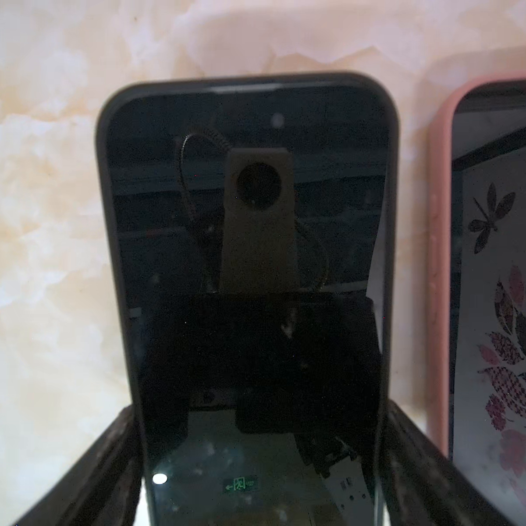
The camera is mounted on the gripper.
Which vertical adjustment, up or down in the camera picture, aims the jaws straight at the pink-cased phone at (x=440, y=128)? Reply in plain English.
Up.
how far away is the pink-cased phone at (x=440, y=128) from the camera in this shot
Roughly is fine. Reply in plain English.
It's roughly 4 inches from the lens.
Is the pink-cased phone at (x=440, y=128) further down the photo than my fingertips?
Nope.
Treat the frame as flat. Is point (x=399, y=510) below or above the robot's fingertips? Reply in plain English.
In the frame, point (x=399, y=510) is below the robot's fingertips.
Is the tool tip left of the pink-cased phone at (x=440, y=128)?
Yep
